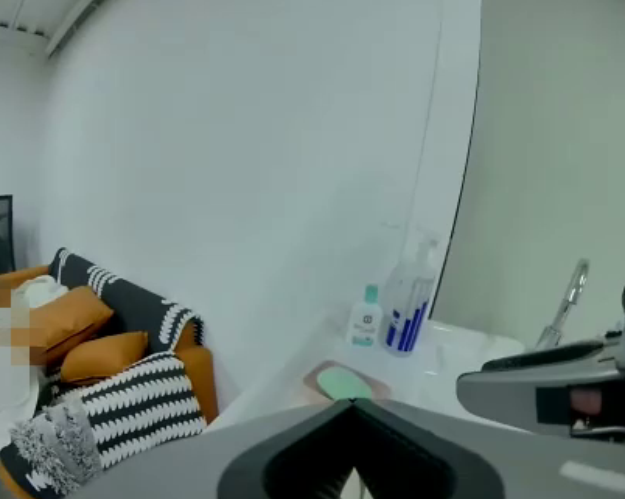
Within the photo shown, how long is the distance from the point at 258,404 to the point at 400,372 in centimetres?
24.8

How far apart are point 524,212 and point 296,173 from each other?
0.62 m

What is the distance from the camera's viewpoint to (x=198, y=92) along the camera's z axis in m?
0.69

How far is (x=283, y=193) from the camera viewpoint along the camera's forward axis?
583 millimetres

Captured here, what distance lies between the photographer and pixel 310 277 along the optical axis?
57.1 centimetres

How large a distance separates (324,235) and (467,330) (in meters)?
0.39

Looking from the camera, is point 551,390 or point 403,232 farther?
point 403,232

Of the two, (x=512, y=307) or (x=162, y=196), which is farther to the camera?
(x=162, y=196)

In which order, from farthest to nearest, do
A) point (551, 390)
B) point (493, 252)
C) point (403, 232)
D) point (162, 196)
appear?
point (162, 196)
point (493, 252)
point (403, 232)
point (551, 390)

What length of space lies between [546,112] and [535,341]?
0.70 m

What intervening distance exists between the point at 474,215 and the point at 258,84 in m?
0.69

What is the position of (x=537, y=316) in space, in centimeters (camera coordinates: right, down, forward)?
(65.6, 17.7, 48.2)

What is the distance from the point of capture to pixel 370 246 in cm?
50.9

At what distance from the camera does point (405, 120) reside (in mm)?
461

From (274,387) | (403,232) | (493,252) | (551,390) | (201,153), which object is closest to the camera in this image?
(551,390)

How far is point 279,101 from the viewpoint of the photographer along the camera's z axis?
22.67 inches

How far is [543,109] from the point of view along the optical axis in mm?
448

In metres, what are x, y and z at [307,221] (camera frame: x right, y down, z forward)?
(-0.013, -0.066, 0.562)

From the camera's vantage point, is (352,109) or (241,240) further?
(241,240)

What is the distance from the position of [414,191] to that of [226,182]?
490mm

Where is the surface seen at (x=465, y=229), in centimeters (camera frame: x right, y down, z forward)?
(41.3, -6.7, 56.1)

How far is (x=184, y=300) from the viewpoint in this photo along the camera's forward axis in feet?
2.51

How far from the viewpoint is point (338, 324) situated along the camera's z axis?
48.5 cm
